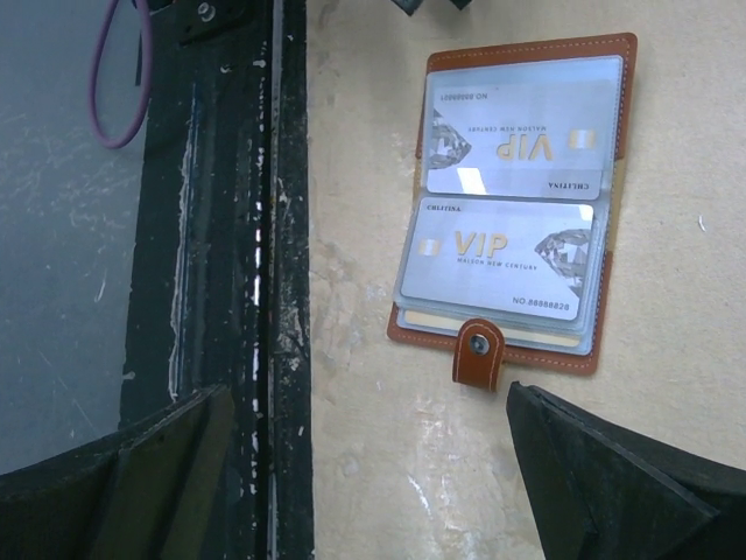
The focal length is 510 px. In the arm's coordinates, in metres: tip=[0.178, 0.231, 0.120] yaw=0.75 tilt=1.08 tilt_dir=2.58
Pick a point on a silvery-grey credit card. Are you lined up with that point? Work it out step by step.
Silvery-grey credit card: pixel (499, 251)
Where the gripper would land if lowered vertically: (470, 420)
Offset right in the picture ≈ 0.023 m
Offset up in the picture ≈ 0.078 m
Picture right, in the arm's axes = (cos(yaw), sin(yaw)) = (cos(0.75), sin(0.75)) = (0.732, 0.682)
Picture up, in the arm's axes = (-sin(yaw), cos(yaw)) = (-0.682, 0.732)
Move = offset right × picture right + offset up × picture up = 0.023 × (0.732, 0.682) + 0.078 × (-0.682, 0.732) = (-0.036, 0.073) m
Target = tip + move = (0.178, 0.231) + (-0.036, 0.073) = (0.142, 0.304) m
Distance to move = √((-0.036)² + 0.073²) = 0.081 m
Lined up (within 0.02 m)? 0.081 ≥ 0.02, so no
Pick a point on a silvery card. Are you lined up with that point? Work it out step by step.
Silvery card: pixel (520, 131)
Where the gripper would land if lowered vertically: (470, 420)
Offset right in the picture ≈ 0.039 m
Offset up in the picture ≈ 0.136 m
Picture right, in the arm's axes = (cos(yaw), sin(yaw)) = (cos(0.75), sin(0.75)) = (0.732, 0.682)
Picture up, in the arm's axes = (-sin(yaw), cos(yaw)) = (-0.682, 0.732)
Move = offset right × picture right + offset up × picture up = 0.039 × (0.732, 0.682) + 0.136 × (-0.682, 0.732) = (-0.064, 0.126) m
Target = tip + move = (0.178, 0.231) + (-0.064, 0.126) = (0.114, 0.357) m
Distance to move = √((-0.064)² + 0.126²) = 0.141 m
Lined up (within 0.02 m)? 0.141 ≥ 0.02, so no
